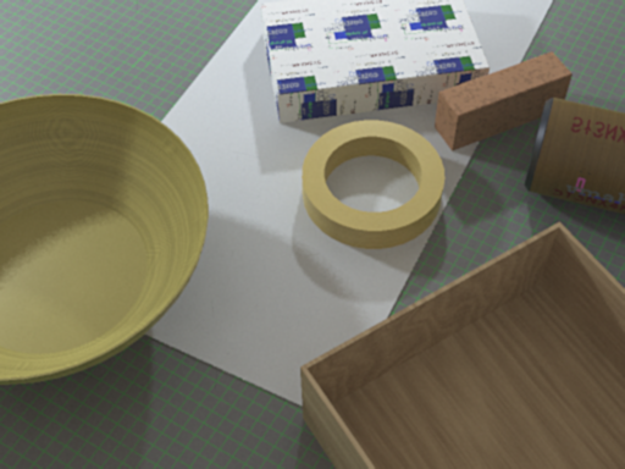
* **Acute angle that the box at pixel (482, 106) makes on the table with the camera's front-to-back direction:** 66°
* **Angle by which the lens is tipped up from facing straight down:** 36°
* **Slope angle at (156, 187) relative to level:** 46°
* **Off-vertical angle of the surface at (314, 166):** 90°
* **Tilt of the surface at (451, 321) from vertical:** 0°
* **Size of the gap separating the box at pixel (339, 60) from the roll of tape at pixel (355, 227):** 3.0 centimetres
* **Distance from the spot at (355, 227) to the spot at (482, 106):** 14.7 centimetres
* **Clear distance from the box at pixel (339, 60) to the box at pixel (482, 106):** 1.2 centimetres
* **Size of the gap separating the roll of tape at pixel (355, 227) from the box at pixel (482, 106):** 2.4 centimetres
